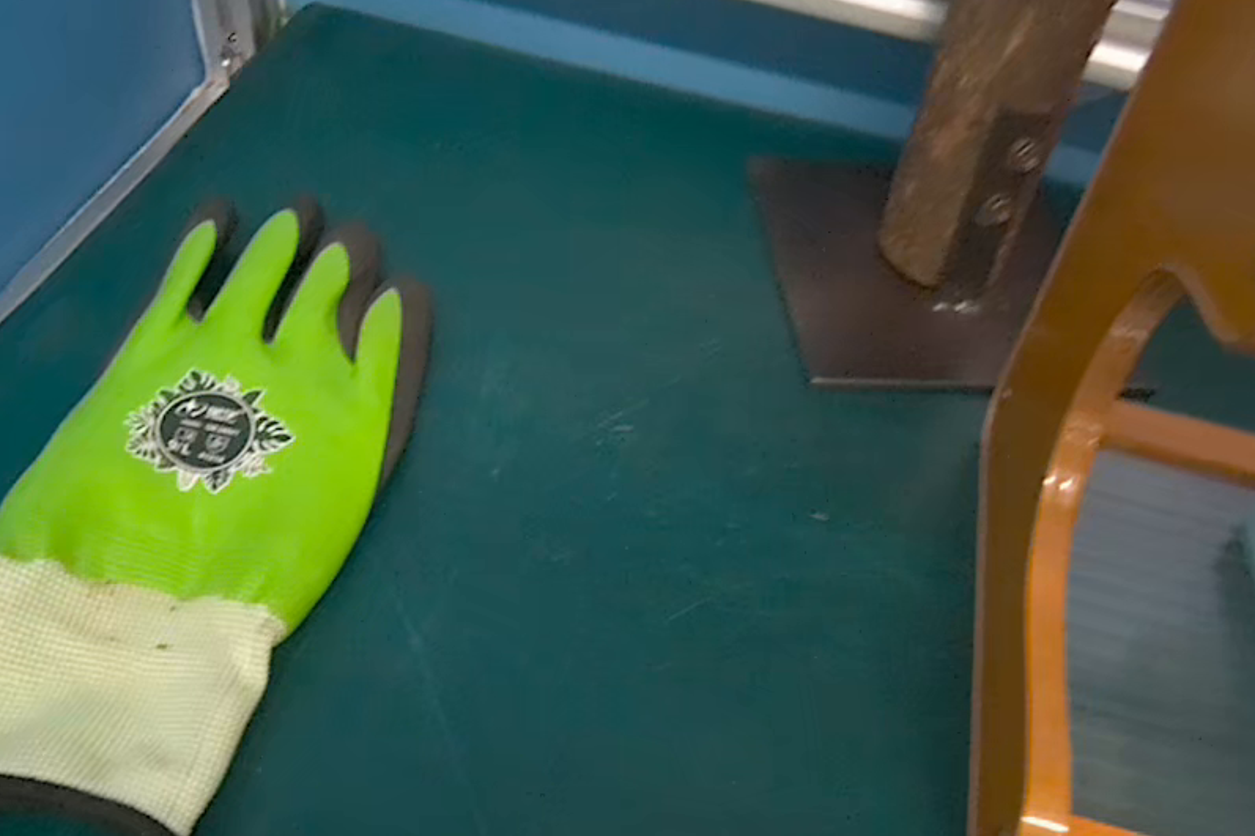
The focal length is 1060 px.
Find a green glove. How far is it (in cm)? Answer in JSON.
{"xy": [183, 520], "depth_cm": 28.1}
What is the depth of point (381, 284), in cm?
36.2
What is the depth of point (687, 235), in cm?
41.3
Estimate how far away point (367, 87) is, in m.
0.450
